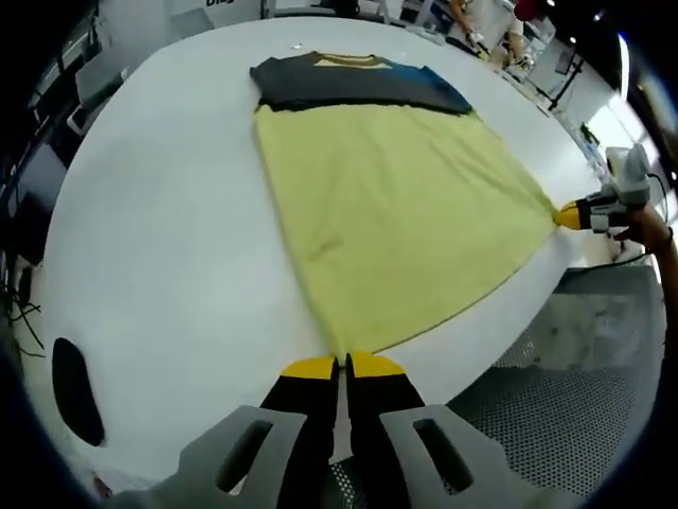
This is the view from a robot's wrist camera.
### How much distance lies between the spot at pixel <487, 258> and the spot at pixel <521, 306>, point to point (centimeters)?
6.8

### which one closer to camera, the spot at pixel <487, 258> or the spot at pixel <216, 95>?
spot at pixel <487, 258>

### If I drew a straight line from the spot at pixel <452, 134> to the spot at pixel <301, 352>, how long would it be (centimeters)?
29.2

### Please give distance of the spot at pixel <216, 95> from the spot at pixel <220, 234>. Measure in centimeters.
22.3

### Does the spot at pixel <220, 234> sit beyond the 33 centimetres mark from the camera?
nope

### I want to know how far the spot at pixel <521, 306> is from the camera. Measure in centimeters.
16.3

